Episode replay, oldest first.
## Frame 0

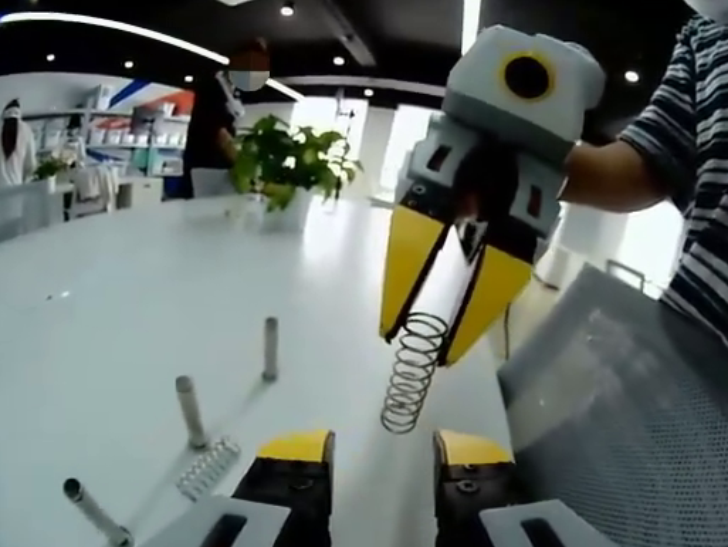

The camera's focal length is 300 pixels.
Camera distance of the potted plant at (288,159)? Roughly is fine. 77 cm
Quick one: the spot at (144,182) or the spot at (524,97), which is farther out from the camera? the spot at (144,182)
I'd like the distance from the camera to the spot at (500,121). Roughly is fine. 13 cm
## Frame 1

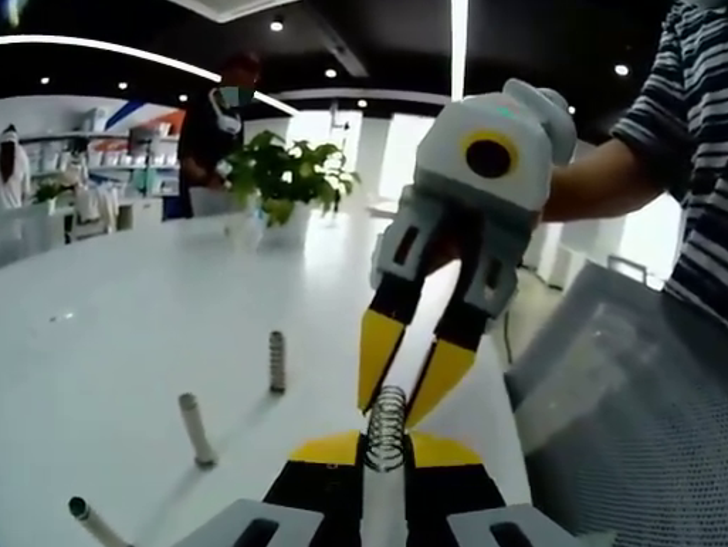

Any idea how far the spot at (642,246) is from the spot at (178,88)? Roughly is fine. 738 cm
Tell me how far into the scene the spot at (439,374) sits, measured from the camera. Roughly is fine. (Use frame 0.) 30 cm
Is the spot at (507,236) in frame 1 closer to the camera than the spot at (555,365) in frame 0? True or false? true
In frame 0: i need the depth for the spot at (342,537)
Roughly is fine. 12 cm
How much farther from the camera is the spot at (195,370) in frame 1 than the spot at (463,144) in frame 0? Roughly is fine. 11 cm
